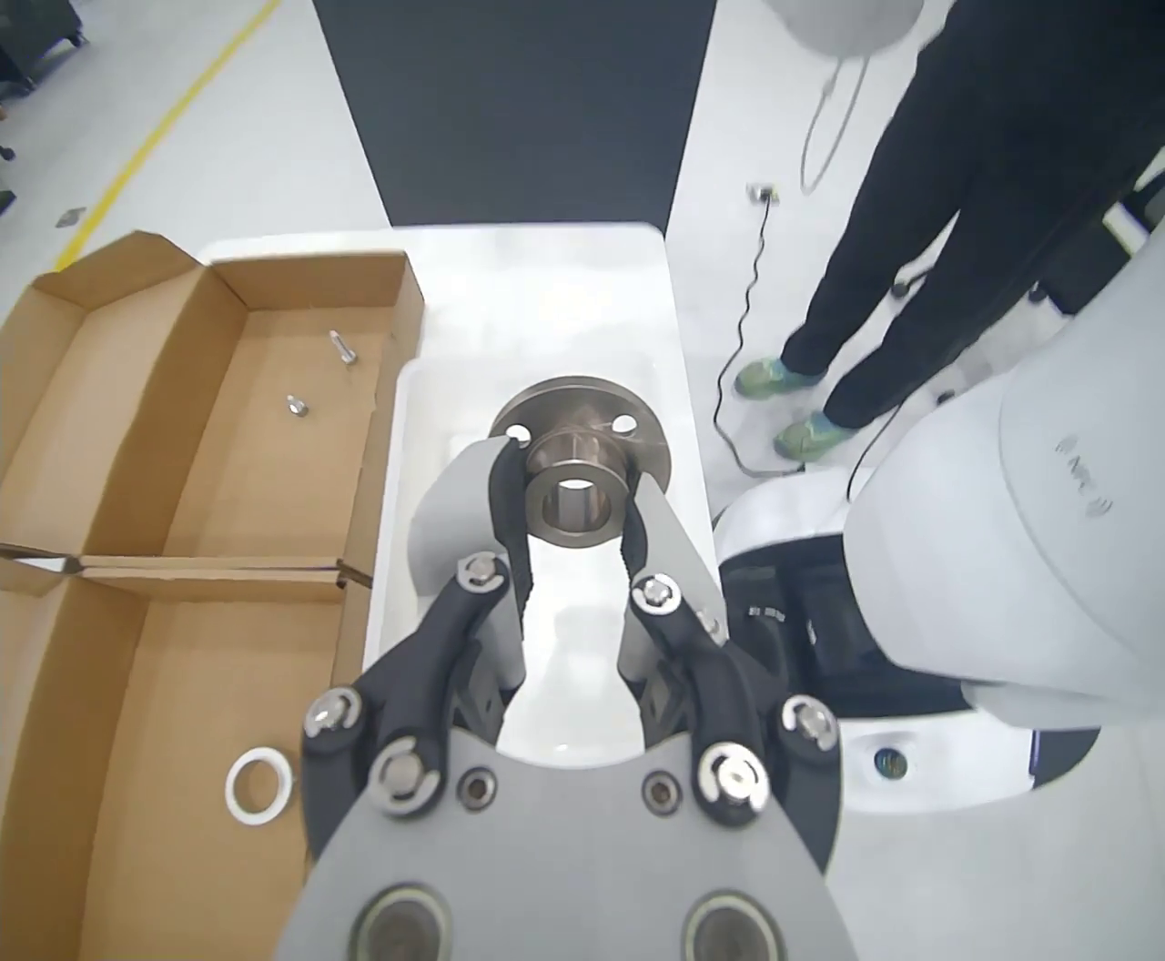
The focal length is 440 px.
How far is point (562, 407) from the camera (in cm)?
11.5
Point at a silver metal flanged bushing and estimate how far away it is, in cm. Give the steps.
Location: (588, 431)
Opposite edges: (527, 480), (661, 427)
Size in the image = √((661 − 527)² + (480 − 427)²) = 144 px
Actual size ≈ 3.8 cm
Depth = focal length × actual size / size in the image = 440 × 3.8 / 144 = 11.6 cm
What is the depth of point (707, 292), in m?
1.509
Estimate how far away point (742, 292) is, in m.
1.509
